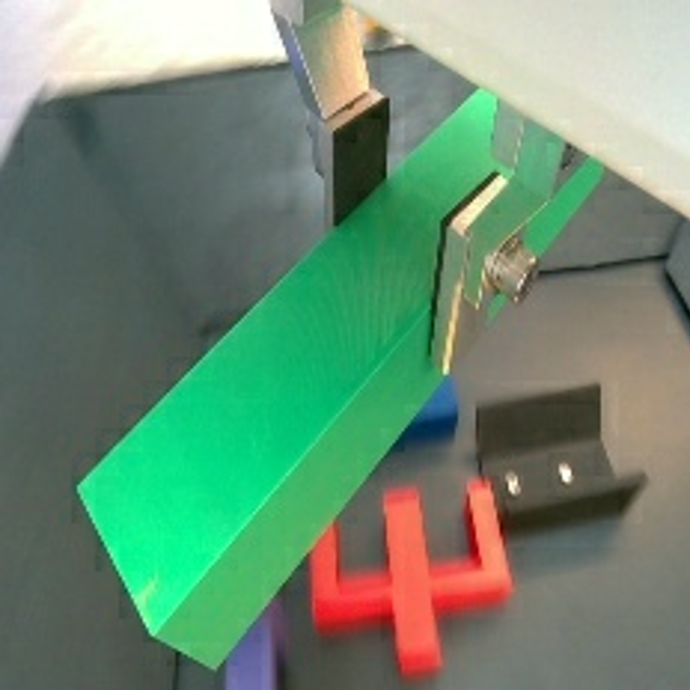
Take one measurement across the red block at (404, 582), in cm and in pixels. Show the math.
True span ~ 15.1 cm
Edge pixels: (313, 593), (505, 570)
Span in pixels = sqrt((505 - 313)**2 + (593 - 570)**2) = 193 px
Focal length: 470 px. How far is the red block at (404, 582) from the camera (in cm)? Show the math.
Distance from the camera = focal length * true span / span in pixels = 470 * 15.1 / 193 = 36.8 cm
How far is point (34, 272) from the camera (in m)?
0.389
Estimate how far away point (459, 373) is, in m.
0.493
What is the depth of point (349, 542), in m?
0.412
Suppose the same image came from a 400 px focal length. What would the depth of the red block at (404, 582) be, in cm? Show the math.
Distance from the camera = focal length * true span / span in pixels = 400 * 15.1 / 193 = 31.3 cm
